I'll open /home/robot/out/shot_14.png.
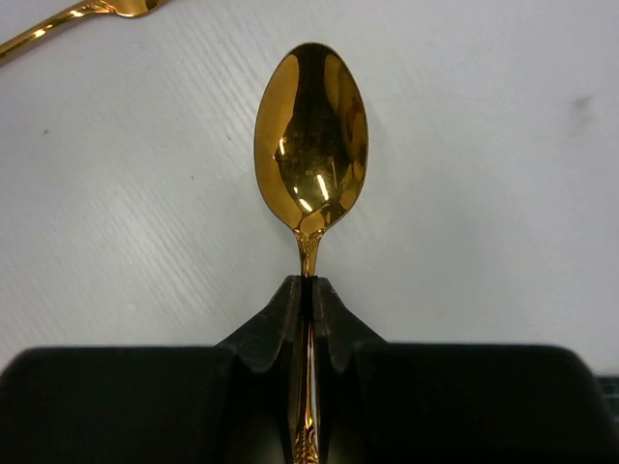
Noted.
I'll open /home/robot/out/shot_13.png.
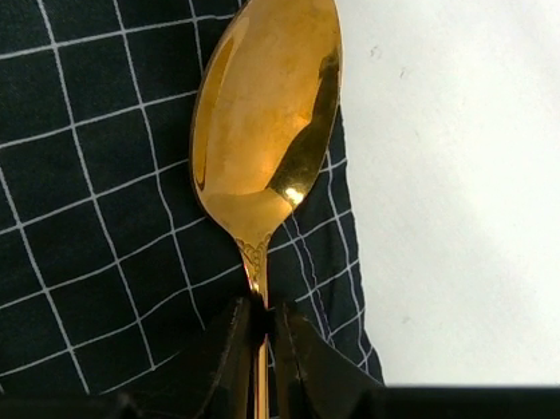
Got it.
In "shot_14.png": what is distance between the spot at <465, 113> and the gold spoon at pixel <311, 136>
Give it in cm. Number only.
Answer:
10.9
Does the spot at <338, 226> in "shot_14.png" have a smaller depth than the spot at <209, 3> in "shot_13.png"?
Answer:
No.
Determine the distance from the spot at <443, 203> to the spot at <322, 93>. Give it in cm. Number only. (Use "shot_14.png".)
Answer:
10.2
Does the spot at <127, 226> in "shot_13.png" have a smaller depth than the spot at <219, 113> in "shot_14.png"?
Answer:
Yes.
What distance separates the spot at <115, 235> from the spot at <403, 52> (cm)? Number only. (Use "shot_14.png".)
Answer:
17.0
